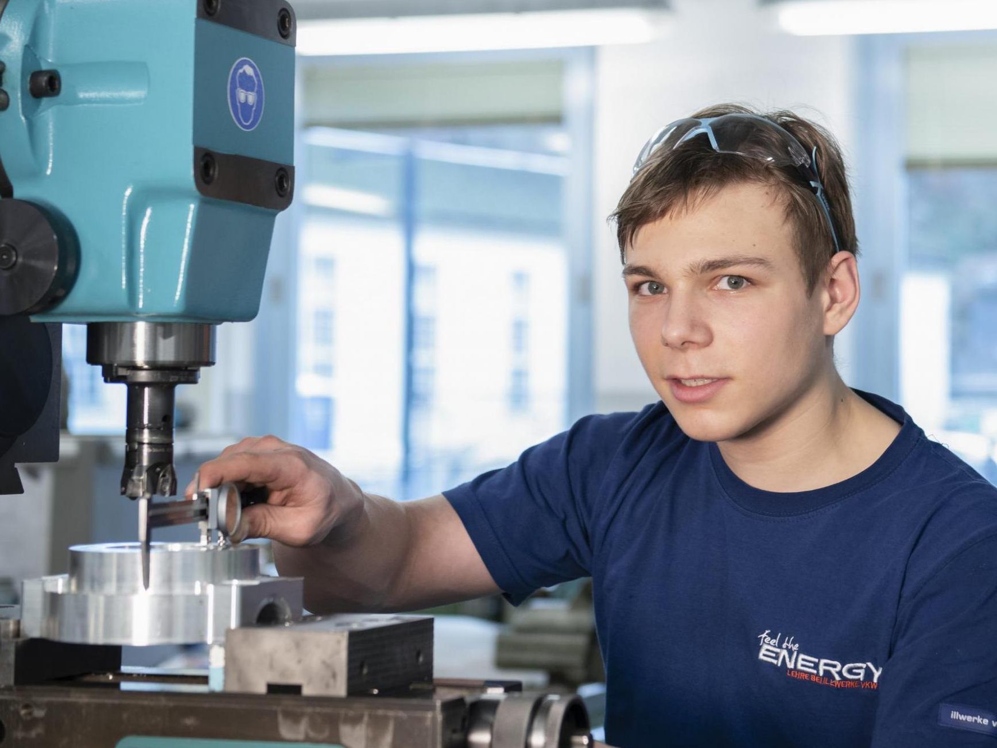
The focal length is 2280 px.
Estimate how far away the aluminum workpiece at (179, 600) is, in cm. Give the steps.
Endpoints: (21, 593), (301, 593)
Actual span ≈ 15.9 cm
Apparent span = 301 - 21 = 280 px
Distance = focal length * actual span / apparent span = 2280 * 15.9 / 280 = 129.5 cm
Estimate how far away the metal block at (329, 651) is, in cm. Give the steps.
Endpoints: (224, 655), (433, 655)
Actual span ≈ 11.5 cm
Apparent span = 433 - 224 = 209 px
Distance = focal length * actual span / apparent span = 2280 * 11.5 / 209 = 125.5 cm
